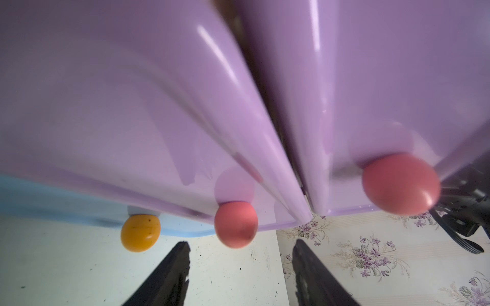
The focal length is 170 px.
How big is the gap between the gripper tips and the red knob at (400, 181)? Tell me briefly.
The distance separating the red knob at (400, 181) from the fingertips is 78 mm.
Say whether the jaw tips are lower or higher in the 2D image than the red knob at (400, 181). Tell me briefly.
In the 2D image, the jaw tips appear lower than the red knob at (400, 181).
